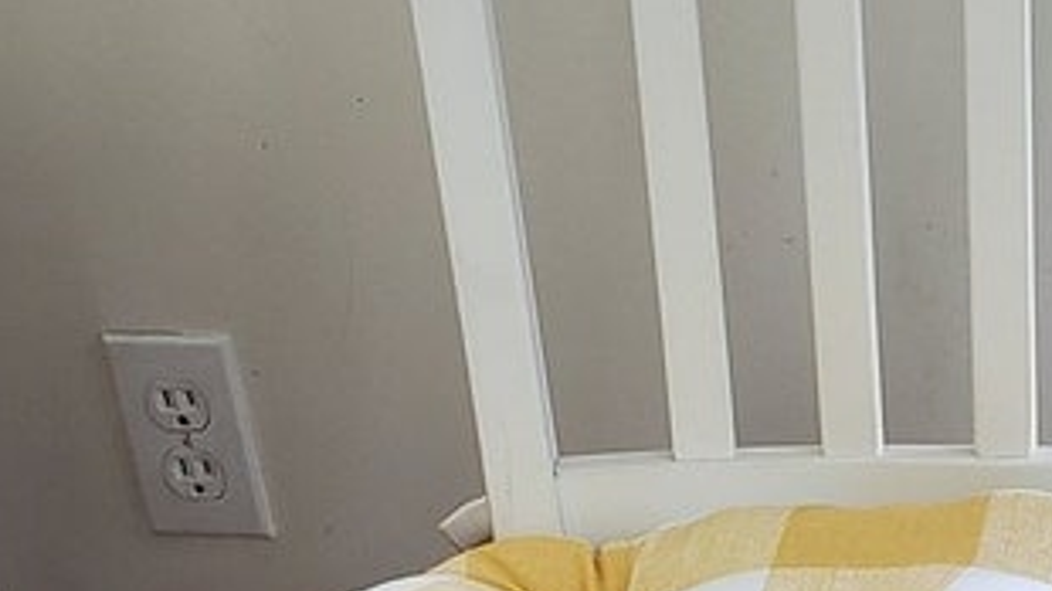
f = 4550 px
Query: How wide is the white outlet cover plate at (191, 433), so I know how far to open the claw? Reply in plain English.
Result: Just about 0.06 m.
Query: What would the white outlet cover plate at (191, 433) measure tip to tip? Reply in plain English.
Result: Maybe 0.10 m.
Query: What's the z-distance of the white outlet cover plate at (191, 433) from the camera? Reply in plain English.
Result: Close to 2.12 m.
